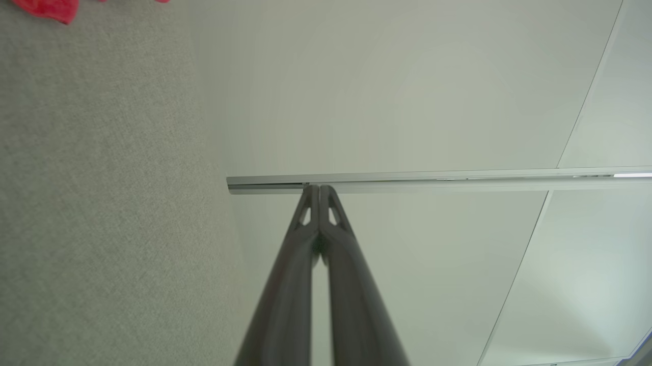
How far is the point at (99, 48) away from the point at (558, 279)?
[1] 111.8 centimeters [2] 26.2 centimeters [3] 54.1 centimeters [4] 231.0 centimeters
[1]
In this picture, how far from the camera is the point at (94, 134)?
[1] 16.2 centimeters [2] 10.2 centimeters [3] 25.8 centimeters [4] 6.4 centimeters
[1]
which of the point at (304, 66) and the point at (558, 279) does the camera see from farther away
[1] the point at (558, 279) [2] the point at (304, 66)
[1]
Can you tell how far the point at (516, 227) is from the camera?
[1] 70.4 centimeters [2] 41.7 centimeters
[1]
